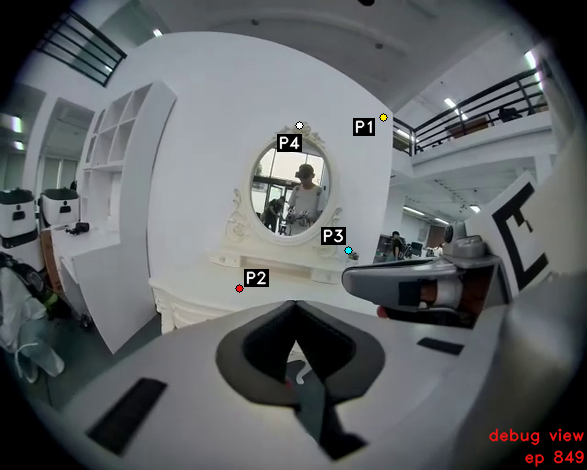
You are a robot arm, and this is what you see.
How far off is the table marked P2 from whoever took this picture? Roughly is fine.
about 51 cm
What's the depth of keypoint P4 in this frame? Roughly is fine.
about 66 cm
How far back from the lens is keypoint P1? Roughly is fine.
about 71 cm
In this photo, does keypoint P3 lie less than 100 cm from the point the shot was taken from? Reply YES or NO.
YES
